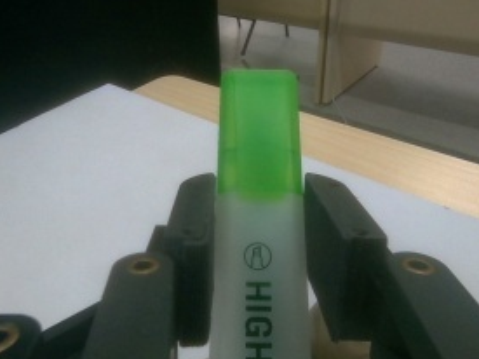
What's the depth of the bright green cap seen at <258, 122> in this frame, in m? Round it. Leave out the unit.
0.09

Please determine how far apart the green highlighter seen at <260, 345> and the bright green cap seen at <258, 122> are. Give it in m. Round it. Leave out the unit.
0.05

Would the bright green cap seen at <258, 122> go between two walls 0.009 m apart?
No.

